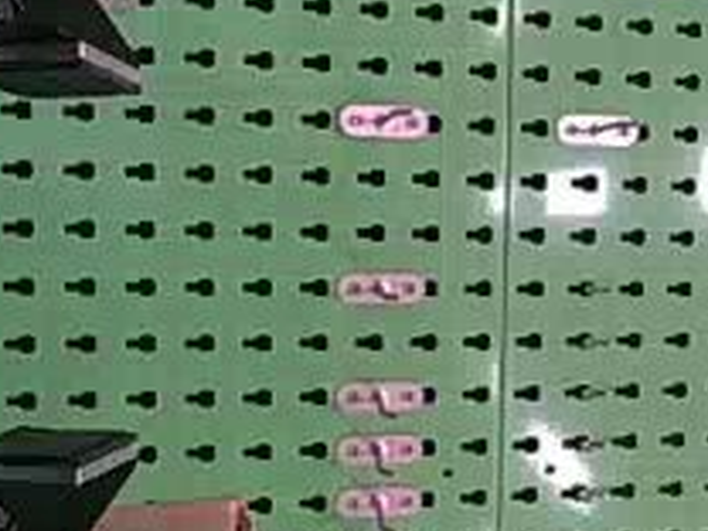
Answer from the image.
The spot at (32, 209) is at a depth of 69.0 centimeters.
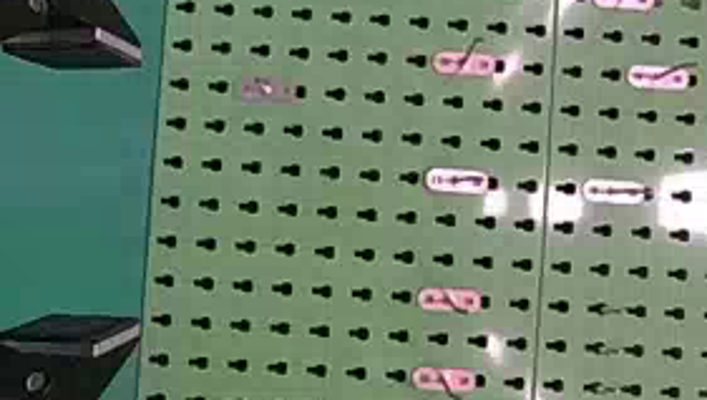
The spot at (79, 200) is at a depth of 72.5 centimeters.
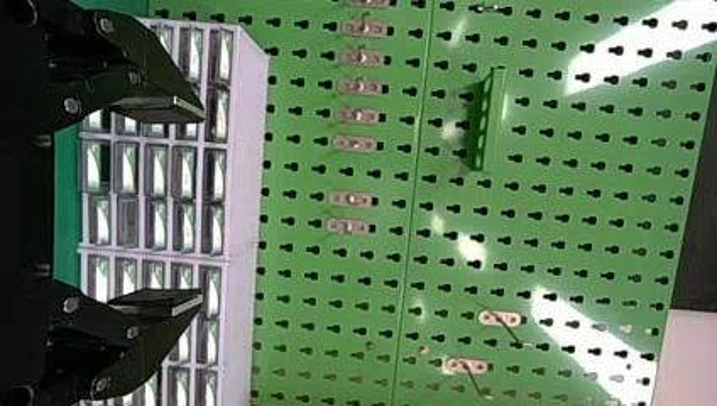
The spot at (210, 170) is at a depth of 53.4 centimeters.
